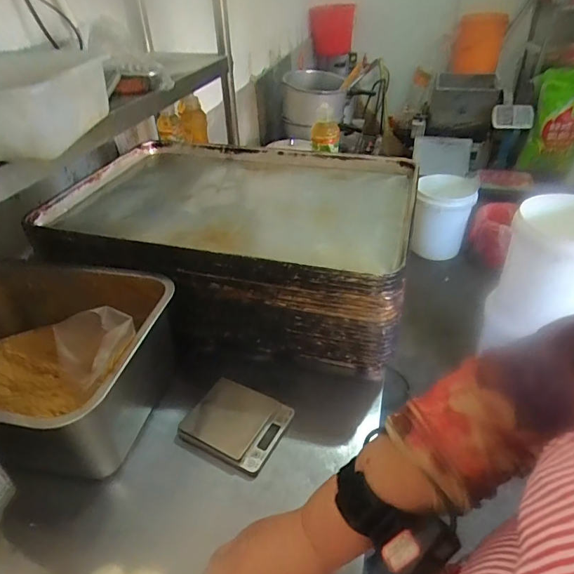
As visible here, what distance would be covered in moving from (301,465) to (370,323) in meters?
0.20

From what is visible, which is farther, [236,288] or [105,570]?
[236,288]

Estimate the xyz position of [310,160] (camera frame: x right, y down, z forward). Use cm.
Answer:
(4.8, -25.8, 87.3)

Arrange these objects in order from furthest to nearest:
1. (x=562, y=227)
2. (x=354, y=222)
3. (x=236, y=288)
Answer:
(x=562, y=227), (x=354, y=222), (x=236, y=288)

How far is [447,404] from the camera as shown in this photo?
1.101ft

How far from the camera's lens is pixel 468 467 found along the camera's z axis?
0.32 meters

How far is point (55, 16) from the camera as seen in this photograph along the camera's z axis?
86.7 cm

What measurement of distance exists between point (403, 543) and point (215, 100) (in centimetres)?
149.6

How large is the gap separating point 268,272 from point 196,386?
0.28 m

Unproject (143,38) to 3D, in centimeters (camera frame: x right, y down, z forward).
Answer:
(-38.8, -67.0, 116.0)

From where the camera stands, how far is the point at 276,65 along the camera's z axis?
2409 millimetres

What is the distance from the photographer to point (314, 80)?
6.682 ft

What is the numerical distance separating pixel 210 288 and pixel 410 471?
1.280 ft

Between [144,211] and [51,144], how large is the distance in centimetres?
17.7

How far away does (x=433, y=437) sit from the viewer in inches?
12.80

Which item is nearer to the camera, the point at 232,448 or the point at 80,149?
the point at 232,448

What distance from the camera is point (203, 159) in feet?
3.04

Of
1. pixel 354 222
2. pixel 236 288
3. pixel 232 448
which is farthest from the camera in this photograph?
pixel 354 222

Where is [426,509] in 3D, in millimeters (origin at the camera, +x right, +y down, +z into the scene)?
(108, 173, 333)

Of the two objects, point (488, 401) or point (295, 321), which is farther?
point (295, 321)

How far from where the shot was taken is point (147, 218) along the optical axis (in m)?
0.70

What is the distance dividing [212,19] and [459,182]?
5.311 ft

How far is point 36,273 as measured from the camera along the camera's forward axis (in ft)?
2.21
